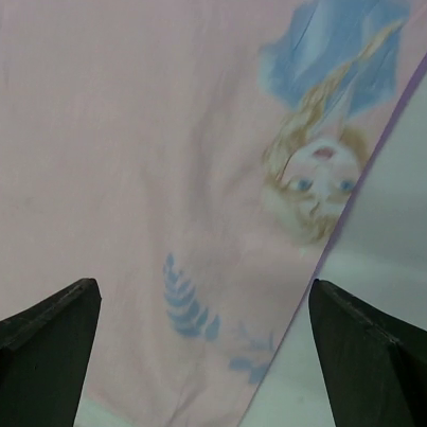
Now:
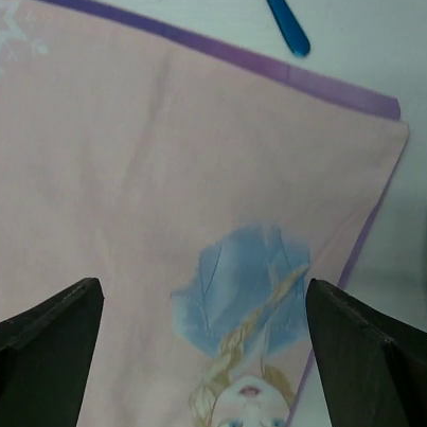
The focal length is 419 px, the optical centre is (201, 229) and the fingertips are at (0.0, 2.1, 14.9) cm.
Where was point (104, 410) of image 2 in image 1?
[182, 150]
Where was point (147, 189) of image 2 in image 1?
out of view
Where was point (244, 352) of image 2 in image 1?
[324, 110]
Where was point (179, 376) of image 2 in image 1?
[258, 129]
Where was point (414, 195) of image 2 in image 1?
out of view
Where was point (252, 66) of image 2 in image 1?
out of view
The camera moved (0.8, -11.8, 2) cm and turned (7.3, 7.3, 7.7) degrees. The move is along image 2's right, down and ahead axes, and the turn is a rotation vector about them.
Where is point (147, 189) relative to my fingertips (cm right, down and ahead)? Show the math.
Same point in image 1: out of view, so can't triangulate
Depth by eye ≈ 24.4 cm
Right of the camera = (x - centre x) · depth / focal length = (147 - 201) · 24.4 / 419 = -3.1 cm
Down from the camera = (y - centre y) · depth / focal length = (189 - 229) · 24.4 / 419 = -2.3 cm
Offset = (right, down, depth) - fingertips = (-3.1, -2.3, 24.4) - (0.0, 2.1, 14.9) = (-3.1, -4.4, 9.5) cm
Between the fingers? no
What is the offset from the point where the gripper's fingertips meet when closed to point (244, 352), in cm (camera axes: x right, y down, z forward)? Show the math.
Same point in image 1: (324, 110)
Lens distortion: small
With the camera's turn undone = (324, 110) rotated by (-7.3, -7.3, -7.7) degrees = (253, 157)
Parallax in y = 157 - 352 = -195 px
Pixels from centre = 157 - 229 = -72 px
Depth = (focal length · move down - pixels from centre · move ahead) / parallax = (419 · (-11.8) - (-72) · 2) / (-195) = (-4944.2 - (-144)) / (-195) = -4800.2 / (-195) = 24.6 cm
Right of the camera = (x - centre x) · depth / focal length = (244 - 201) · 24.6 / 419 = 2.5 cm
Down from the camera = (y - centre y) · depth / focal length = (352 - 229) · 24.6 / 419 = 7.2 cm
Offset = (right, down, depth) - fingertips = (2.5, 7.2, 24.6) - (0.0, 2.1, 14.9) = (2.5, 5.1, 9.7) cm
Between the fingers? no
